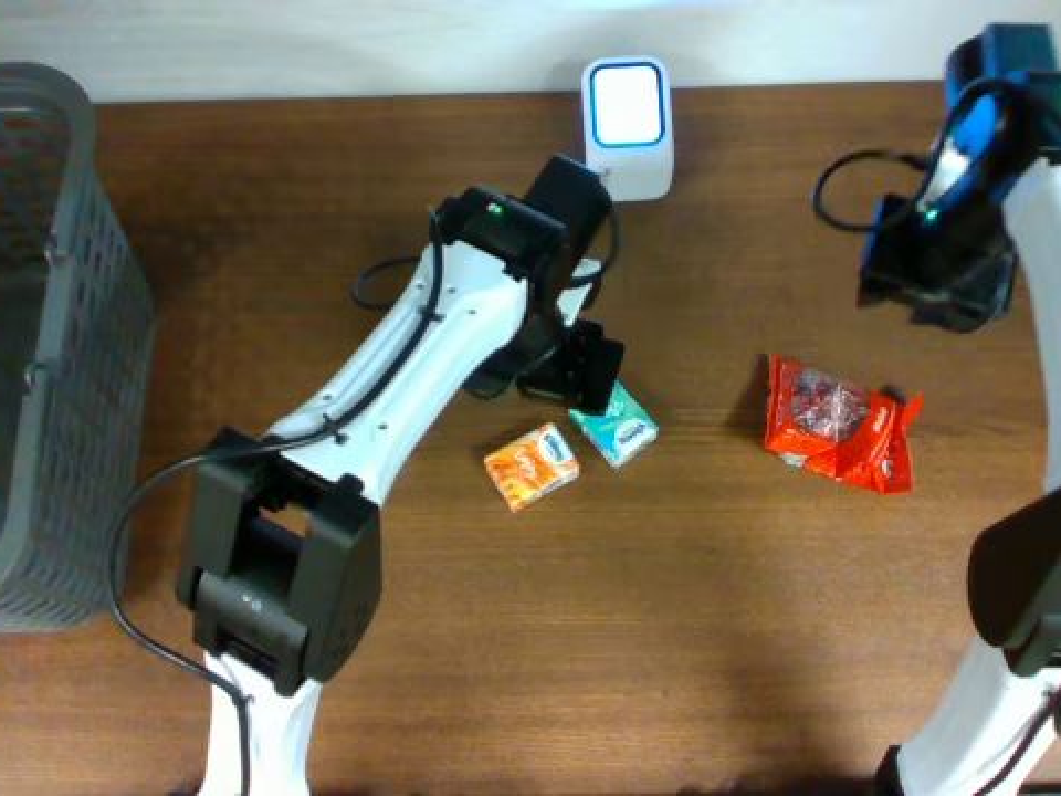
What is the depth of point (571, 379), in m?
0.765
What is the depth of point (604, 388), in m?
0.780
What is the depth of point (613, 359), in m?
0.796
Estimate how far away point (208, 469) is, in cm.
49.1
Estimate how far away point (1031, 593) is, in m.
0.488
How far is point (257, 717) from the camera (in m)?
0.569
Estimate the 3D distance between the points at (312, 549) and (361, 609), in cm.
6.2
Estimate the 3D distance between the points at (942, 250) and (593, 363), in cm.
25.7
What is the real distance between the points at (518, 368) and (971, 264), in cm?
31.7
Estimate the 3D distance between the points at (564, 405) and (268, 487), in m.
0.294
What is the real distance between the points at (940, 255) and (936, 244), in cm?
0.8
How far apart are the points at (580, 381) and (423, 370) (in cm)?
24.2
